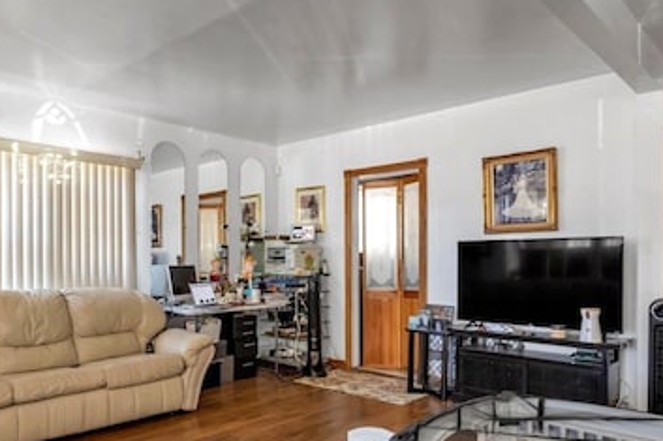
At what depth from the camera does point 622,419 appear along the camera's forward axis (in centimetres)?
230

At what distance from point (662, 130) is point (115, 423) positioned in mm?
4417

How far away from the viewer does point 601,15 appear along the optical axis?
2.99 meters

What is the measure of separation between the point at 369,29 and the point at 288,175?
3.30m

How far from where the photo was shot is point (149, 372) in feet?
12.5

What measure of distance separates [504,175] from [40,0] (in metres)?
3.85

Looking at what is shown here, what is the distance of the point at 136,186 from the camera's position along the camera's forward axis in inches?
203

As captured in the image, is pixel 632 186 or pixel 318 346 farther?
pixel 318 346

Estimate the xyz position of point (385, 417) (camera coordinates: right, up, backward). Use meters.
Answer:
(0.39, -1.51, -4.14)

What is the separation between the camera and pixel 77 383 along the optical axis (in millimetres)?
3380

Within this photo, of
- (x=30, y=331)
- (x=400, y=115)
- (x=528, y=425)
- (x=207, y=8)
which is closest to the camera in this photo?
(x=528, y=425)

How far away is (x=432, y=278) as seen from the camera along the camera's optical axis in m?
5.43

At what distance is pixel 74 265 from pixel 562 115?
4305mm

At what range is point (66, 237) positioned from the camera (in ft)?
15.0

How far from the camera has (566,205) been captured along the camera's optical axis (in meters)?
4.79

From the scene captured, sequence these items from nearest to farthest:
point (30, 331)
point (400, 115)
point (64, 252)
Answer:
1. point (30, 331)
2. point (64, 252)
3. point (400, 115)

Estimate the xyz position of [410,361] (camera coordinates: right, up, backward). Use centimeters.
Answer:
(69, -130, -507)

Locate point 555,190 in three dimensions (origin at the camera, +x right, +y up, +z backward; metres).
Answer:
(1.77, 0.22, -4.83)

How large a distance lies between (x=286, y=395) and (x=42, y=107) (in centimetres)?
328

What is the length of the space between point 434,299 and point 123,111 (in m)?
3.46

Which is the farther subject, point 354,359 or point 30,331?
point 354,359

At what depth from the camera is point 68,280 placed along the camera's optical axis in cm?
454
